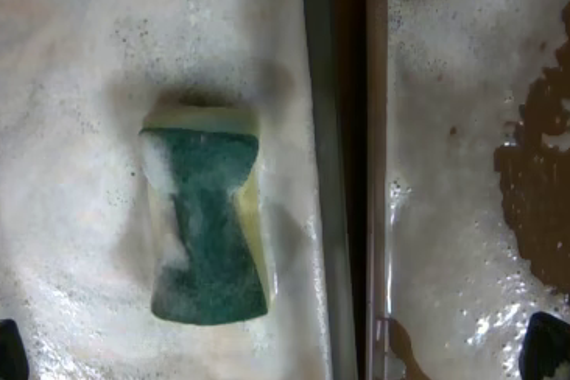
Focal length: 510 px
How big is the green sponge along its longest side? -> around 95 mm
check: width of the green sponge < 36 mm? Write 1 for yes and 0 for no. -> 0
